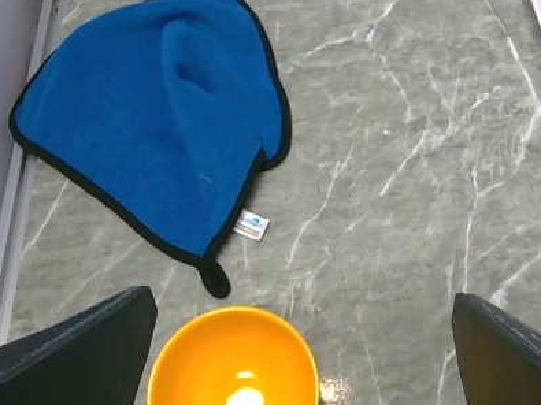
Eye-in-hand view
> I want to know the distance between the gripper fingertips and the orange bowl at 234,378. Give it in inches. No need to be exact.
10 in from the fingertips.
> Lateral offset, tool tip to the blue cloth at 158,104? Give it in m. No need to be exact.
About 0.15 m left.
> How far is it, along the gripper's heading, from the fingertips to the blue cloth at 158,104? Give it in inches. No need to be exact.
About 13 in along the axis.
